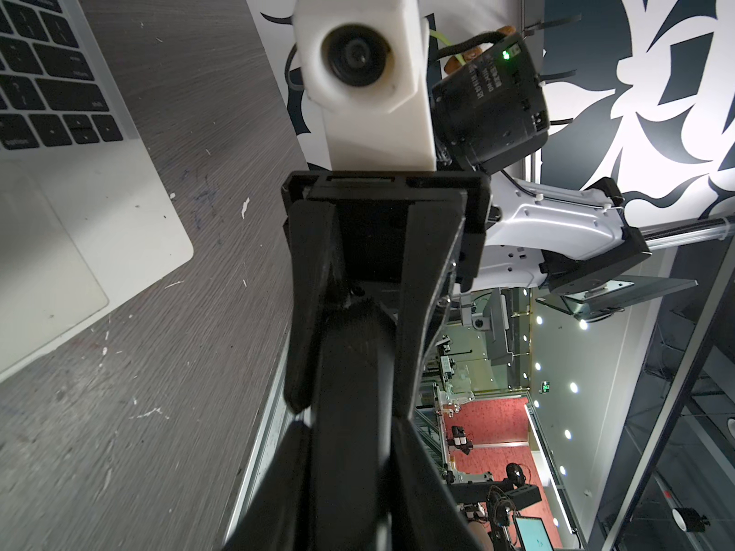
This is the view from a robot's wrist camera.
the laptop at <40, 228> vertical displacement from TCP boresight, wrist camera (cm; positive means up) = +2.8
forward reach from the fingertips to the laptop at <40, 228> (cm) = 9.7
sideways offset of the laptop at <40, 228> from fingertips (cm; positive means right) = -16.7
